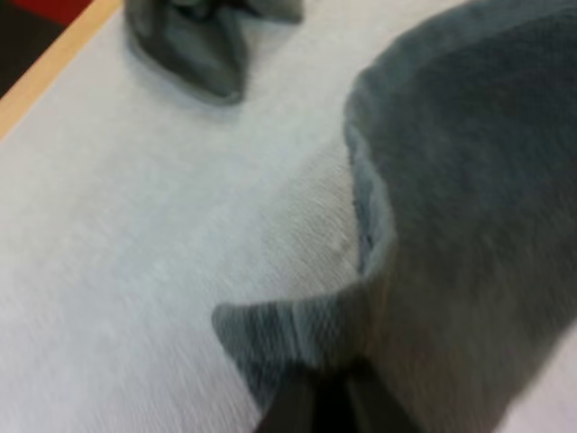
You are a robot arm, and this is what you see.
camera-to-surface at <63, 62> distance: 62.1 cm.
dist the surface at <63, 62> to the surface at <236, 204>: 27.8 cm.
estimated depth of the surface at <20, 182>: 59.3 cm.
viewer distance to the surface at <56, 216>: 57.1 cm.
camera depth of the surface at <216, 110>: 55.5 cm.
